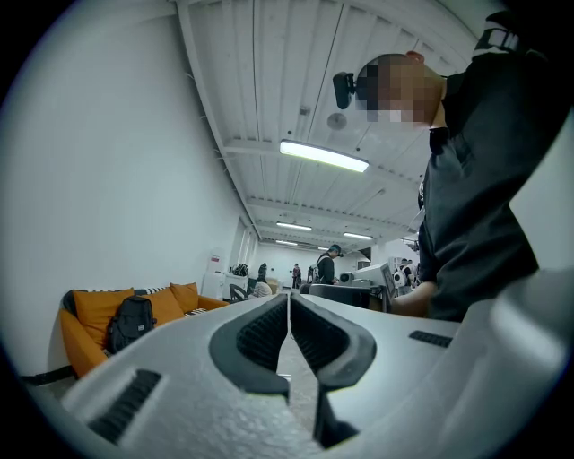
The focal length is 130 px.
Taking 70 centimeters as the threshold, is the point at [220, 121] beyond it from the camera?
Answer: yes
